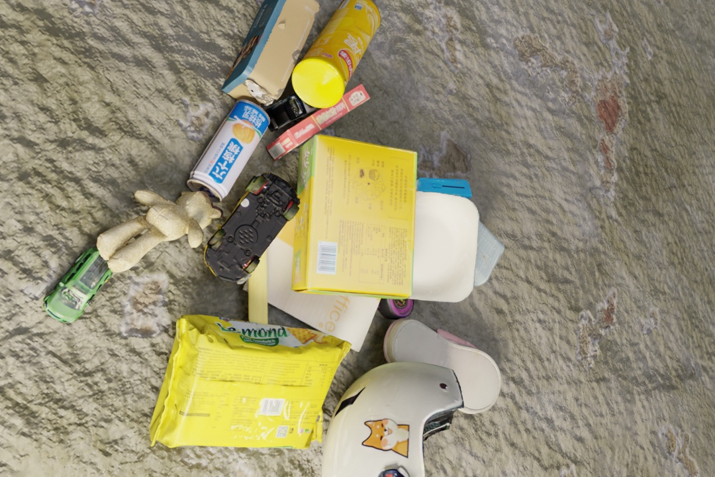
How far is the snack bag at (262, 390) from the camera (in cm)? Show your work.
Opposite edges: (151, 442), (349, 344)
Real size ≈ 27.5 cm
Size in pixels = √((349 − 151)² + (442 − 344)²) = 221 px
Focal length ≈ 610 px
Distance from the camera = focal length × real size / size in pixels = 610 × 27.5 / 221 = 75.9 cm
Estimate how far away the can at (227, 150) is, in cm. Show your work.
Opposite edges: (256, 104), (204, 191)
Real size ≈ 13.3 cm
Size in pixels = √((256 − 204)² + (191 − 104)²) = 101 px
Distance from the camera = focal length × real size / size in pixels = 610 × 13.3 / 101 = 80.3 cm
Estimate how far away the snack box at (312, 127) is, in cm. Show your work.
Opposite edges: (268, 153), (366, 90)
Real size ≈ 16.6 cm
Size in pixels = √((366 − 268)² + (153 − 90)²) = 117 px
Distance from the camera = focal length × real size / size in pixels = 610 × 16.6 / 117 = 86.5 cm
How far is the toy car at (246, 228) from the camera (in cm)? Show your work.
Opposite edges: (284, 180), (217, 277)
Real size ≈ 14.8 cm
Size in pixels = √((284 − 217)² + (277 − 180)²) = 118 px
Distance from the camera = focal length × real size / size in pixels = 610 × 14.8 / 118 = 76.5 cm
